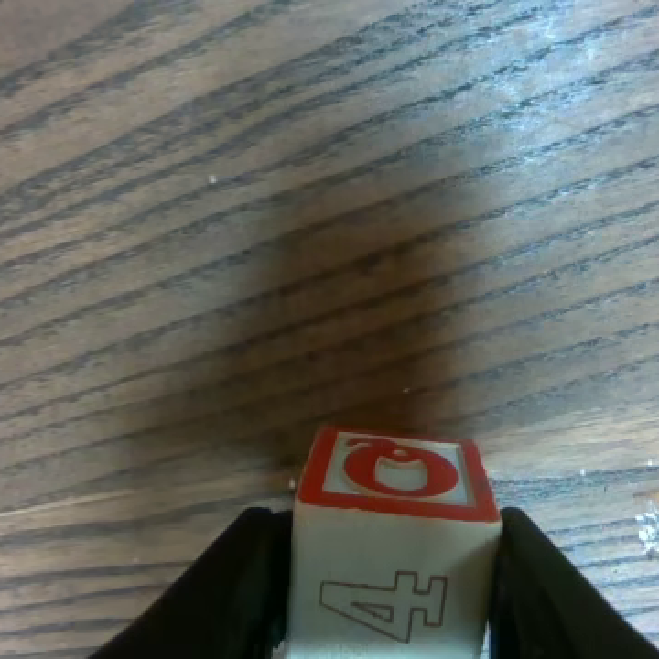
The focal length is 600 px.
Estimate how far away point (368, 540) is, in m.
0.081
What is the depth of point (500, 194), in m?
0.101
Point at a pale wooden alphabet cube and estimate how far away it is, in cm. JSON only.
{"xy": [398, 524], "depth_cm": 8.0}
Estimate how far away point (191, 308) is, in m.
0.109
